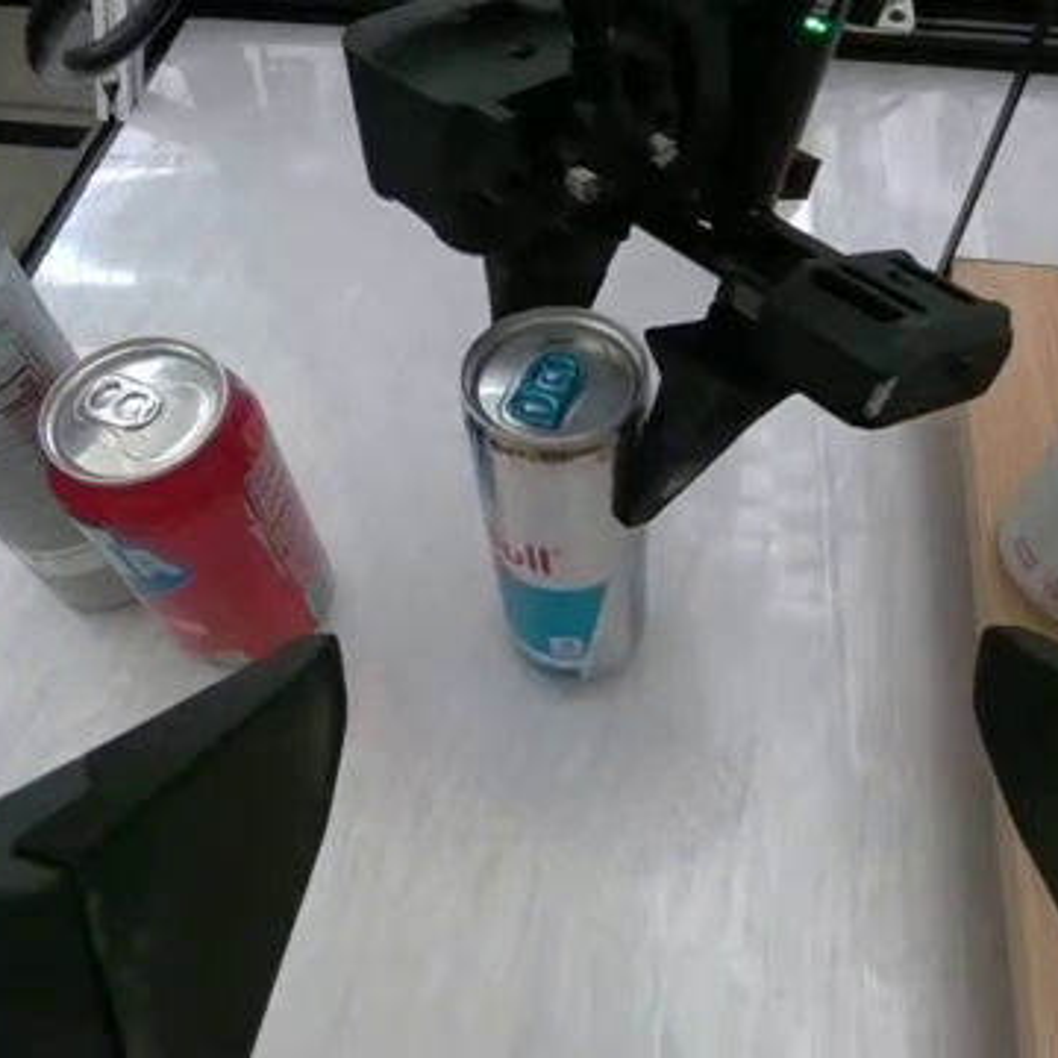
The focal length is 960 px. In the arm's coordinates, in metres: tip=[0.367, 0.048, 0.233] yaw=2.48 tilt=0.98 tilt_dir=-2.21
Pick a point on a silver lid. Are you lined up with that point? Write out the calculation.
Silver lid: at (136, 412)
Spot straight below the gripper: (619, 1023)
Offset right in the picture ≈ -0.136 m
Offset up in the picture ≈ 0.135 m
Picture right, in the arm's axes = (cos(yaw), sin(yaw)) = (cos(2.48), sin(2.48)) = (-0.789, 0.614)
Picture up, in the arm's axes = (-sin(yaw), cos(yaw)) = (-0.614, -0.789)
Move = offset right × picture right + offset up × picture up = -0.136 × (-0.789, 0.614) + 0.135 × (-0.614, -0.789) = (0.024, -0.190) m
New position = tip + move = (0.367, 0.048) + (0.024, -0.190) = (0.391, -0.142) m
Distance to move = √(0.024² + (-0.190)²) = 0.192 m
Lined up (within 0.02 m)? 0.192 ≥ 0.02, so no
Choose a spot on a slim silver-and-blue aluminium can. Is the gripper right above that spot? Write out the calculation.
Slim silver-and-blue aluminium can: at (559, 545)
Spot straight below the gripper: (619, 1023)
Offset right in the picture ≈ -0.017 m
Offset up in the picture ≈ 0.105 m
Picture right, in the arm's axes = (cos(yaw), sin(yaw)) = (cos(2.48), sin(2.48)) = (-0.789, 0.614)
Picture up, in the arm's axes = (-sin(yaw), cos(yaw)) = (-0.614, -0.789)
Move = offset right × picture right + offset up × picture up = -0.017 × (-0.789, 0.614) + 0.105 × (-0.614, -0.789) = (-0.051, -0.093) m
New position = tip + move = (0.367, 0.048) + (-0.051, -0.093) = (0.316, -0.045) m
Distance to move = √((-0.051)² + (-0.093)²) = 0.106 m
Lined up (within 0.02 m)? 0.106 ≥ 0.02, so no
